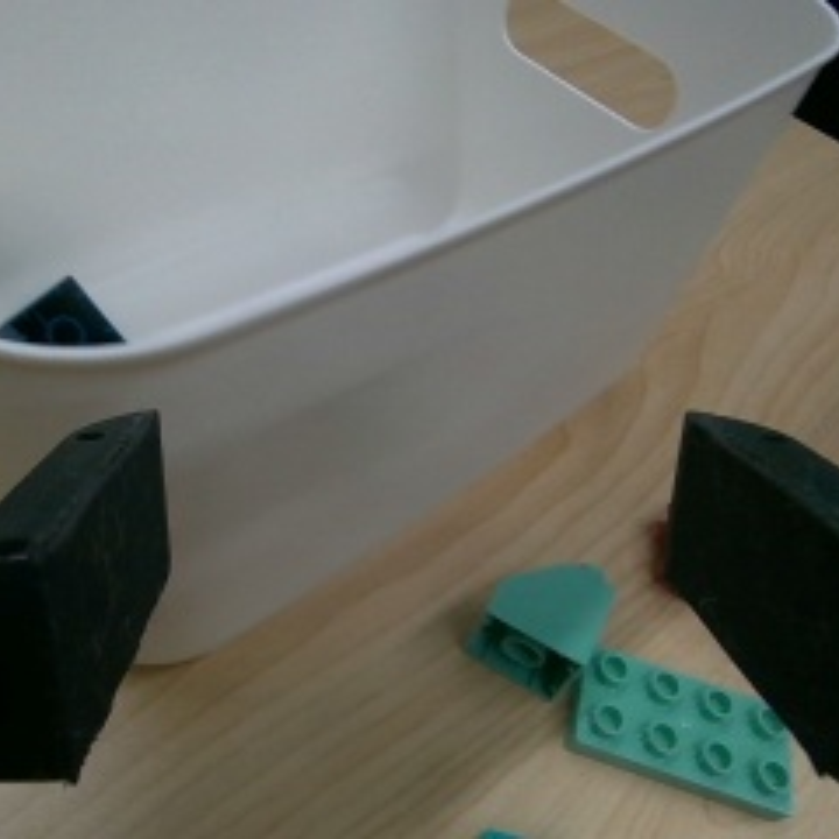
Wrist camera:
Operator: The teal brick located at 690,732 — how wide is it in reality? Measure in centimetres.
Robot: 3.1 centimetres
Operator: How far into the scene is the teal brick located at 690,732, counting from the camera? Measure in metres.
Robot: 0.223 metres
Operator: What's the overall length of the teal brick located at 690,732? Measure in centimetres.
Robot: 6.0 centimetres
